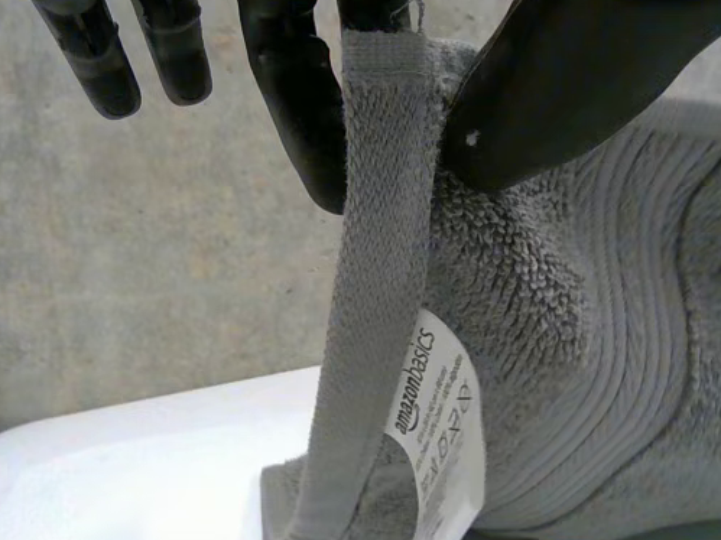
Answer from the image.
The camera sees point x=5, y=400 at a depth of 63 centimeters.
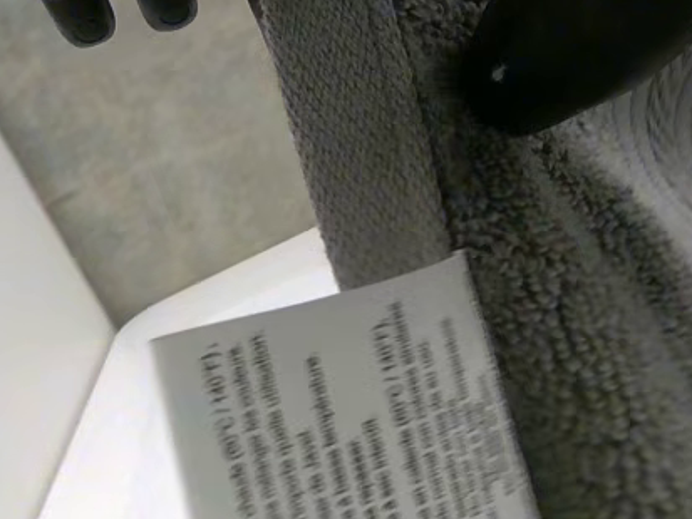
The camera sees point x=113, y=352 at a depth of 61 centimeters.
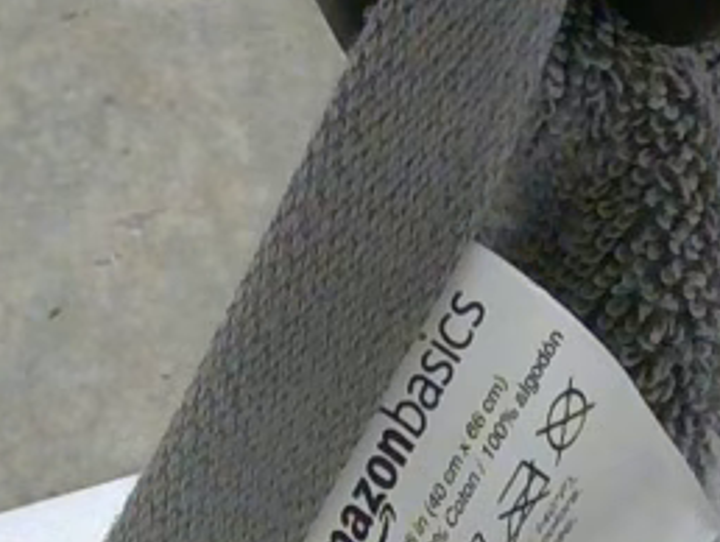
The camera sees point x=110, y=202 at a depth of 63 centimeters.
